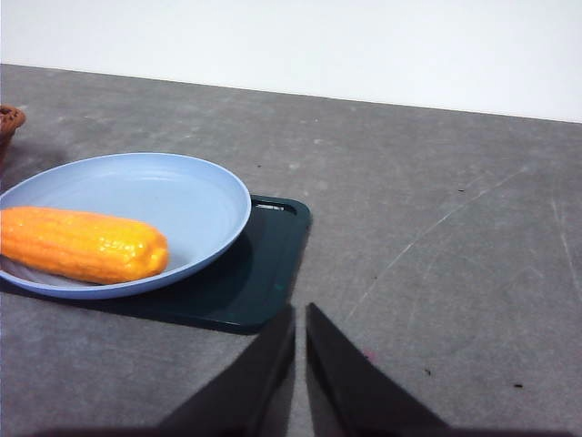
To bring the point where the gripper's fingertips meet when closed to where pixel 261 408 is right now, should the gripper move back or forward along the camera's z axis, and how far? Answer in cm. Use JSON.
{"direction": "back", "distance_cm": 5.3}

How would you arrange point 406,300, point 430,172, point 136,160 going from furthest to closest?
point 430,172, point 136,160, point 406,300

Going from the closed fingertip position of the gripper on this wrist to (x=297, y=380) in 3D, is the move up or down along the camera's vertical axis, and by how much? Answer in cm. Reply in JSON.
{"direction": "down", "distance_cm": 6.7}

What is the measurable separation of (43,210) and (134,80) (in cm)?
52.5

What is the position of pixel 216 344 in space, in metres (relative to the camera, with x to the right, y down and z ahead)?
(-0.052, 0.081, 0.262)

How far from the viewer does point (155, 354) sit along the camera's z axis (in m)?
0.254

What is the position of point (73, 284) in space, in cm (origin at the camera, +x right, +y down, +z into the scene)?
(-15.5, 4.6, 28.4)

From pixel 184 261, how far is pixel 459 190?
1.012 ft

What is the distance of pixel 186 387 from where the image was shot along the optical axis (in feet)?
0.774

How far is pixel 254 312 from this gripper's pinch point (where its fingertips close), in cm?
16.2

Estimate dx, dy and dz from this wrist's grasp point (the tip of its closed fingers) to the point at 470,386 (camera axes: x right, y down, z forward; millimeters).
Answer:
(103, 72, 125)

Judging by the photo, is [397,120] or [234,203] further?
[397,120]

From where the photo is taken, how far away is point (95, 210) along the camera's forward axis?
368 mm

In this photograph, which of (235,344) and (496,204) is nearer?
(235,344)

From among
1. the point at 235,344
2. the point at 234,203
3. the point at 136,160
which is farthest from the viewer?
the point at 136,160

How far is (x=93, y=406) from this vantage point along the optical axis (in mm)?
223

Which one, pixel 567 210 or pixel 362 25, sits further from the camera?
pixel 362 25

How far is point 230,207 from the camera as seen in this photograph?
0.366 m

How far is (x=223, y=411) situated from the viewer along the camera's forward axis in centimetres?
6.9

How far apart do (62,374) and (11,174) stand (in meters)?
0.289

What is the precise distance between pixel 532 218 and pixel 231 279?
309 mm

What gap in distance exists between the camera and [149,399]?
0.229m

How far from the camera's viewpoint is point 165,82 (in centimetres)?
74.5

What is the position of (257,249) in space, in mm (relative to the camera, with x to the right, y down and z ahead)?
(-34, 27, 344)

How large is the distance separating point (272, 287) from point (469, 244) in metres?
0.190

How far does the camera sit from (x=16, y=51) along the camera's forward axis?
2.566 ft

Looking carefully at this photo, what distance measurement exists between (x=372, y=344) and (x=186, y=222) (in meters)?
0.191
